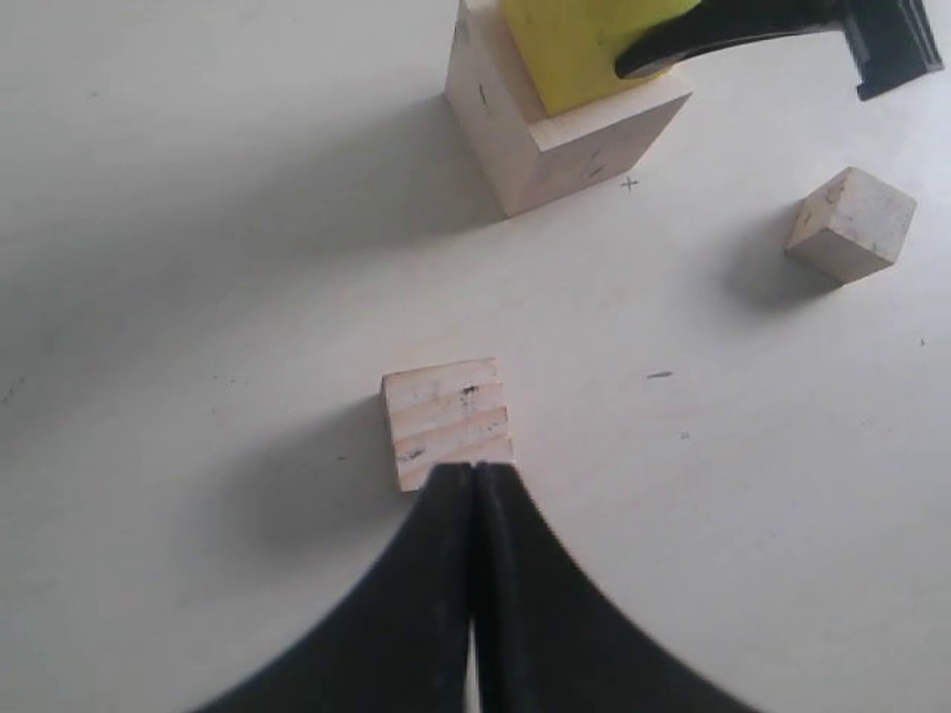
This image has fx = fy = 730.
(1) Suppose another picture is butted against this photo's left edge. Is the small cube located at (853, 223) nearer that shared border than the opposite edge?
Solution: no
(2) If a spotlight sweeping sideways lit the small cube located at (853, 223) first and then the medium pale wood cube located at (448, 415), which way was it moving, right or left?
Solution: left
